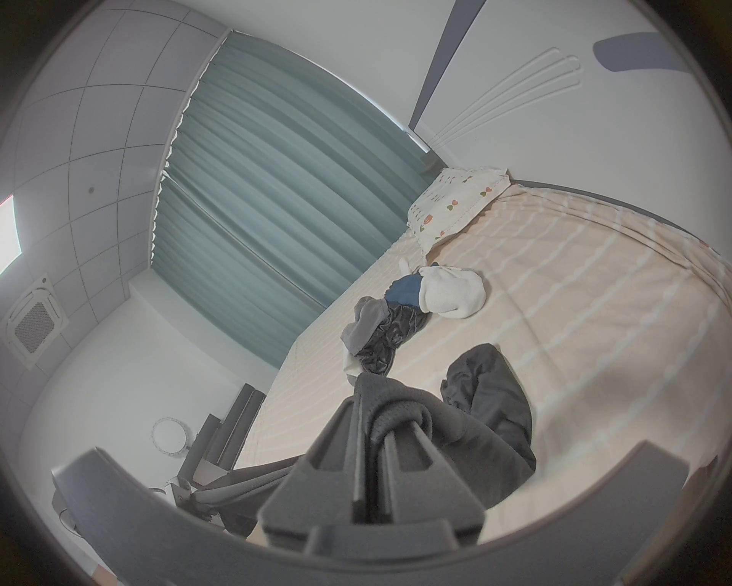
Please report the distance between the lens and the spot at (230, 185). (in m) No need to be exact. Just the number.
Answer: 1.5
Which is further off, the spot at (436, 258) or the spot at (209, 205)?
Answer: spot at (209, 205)
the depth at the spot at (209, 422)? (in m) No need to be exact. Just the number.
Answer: 1.8
